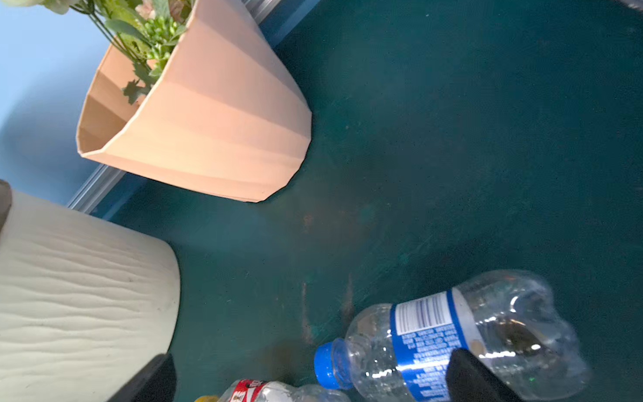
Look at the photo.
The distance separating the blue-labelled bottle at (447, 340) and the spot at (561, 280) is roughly 90 mm.
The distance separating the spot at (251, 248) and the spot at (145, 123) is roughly 188 mm.
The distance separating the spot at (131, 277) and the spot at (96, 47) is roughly 296 mm.
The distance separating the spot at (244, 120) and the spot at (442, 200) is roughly 181 mm.
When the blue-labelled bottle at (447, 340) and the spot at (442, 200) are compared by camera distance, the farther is the spot at (442, 200).
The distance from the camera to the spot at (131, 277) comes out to 344 mm.
